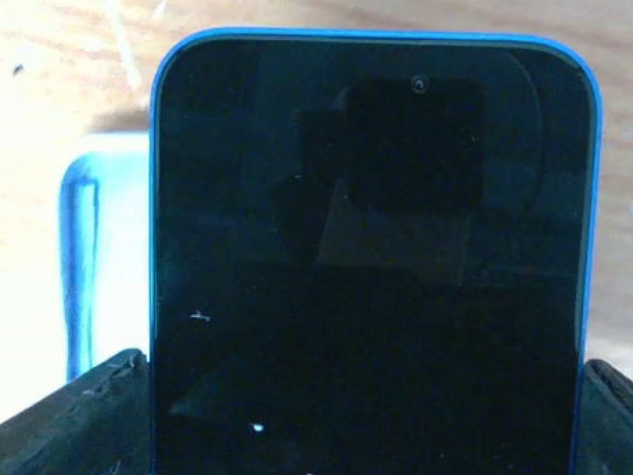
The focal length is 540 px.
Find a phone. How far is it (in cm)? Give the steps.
Location: (370, 279)
Edge pixels: (154, 278), (584, 281)
Span in the image = sqrt((584 - 154)**2 + (281 - 278)**2) = 430 px
Physical span ~ 6.8 cm
Distance from the camera = focal length * physical span / span in the image = 540 * 6.8 / 430 = 8.5 cm
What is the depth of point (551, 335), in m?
0.08
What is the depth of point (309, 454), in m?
0.09
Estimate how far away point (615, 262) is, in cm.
12.7
